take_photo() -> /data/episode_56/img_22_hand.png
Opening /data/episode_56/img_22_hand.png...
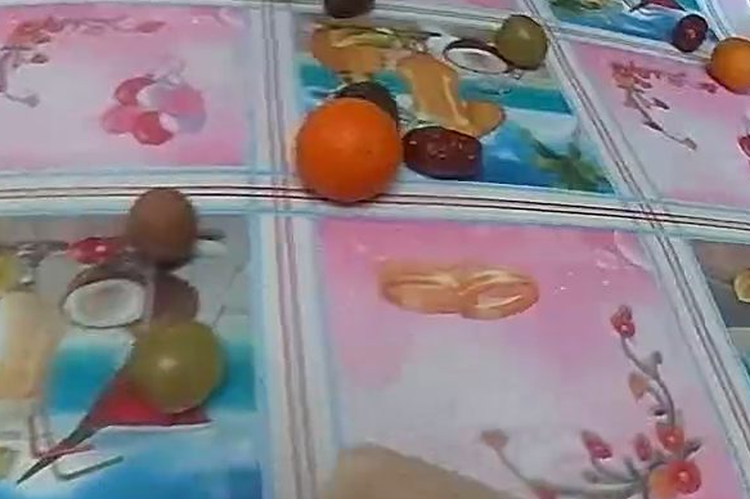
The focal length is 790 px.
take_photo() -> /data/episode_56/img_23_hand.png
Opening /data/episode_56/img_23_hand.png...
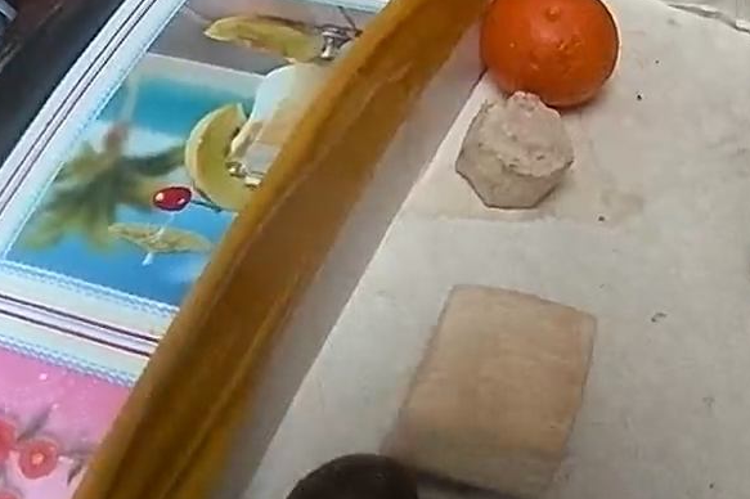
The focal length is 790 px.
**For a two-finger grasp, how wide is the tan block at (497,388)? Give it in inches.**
Maybe 1 inch.

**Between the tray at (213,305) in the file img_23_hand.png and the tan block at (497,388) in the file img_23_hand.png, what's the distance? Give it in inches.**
About 2 inches apart.

